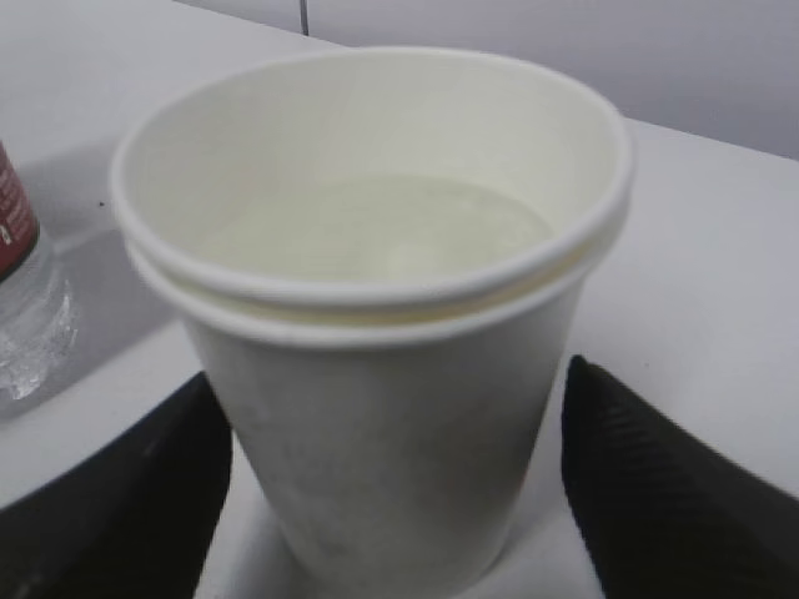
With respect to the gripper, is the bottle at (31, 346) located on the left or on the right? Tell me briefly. The answer is left.
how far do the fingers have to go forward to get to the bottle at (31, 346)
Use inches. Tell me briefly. 2in.
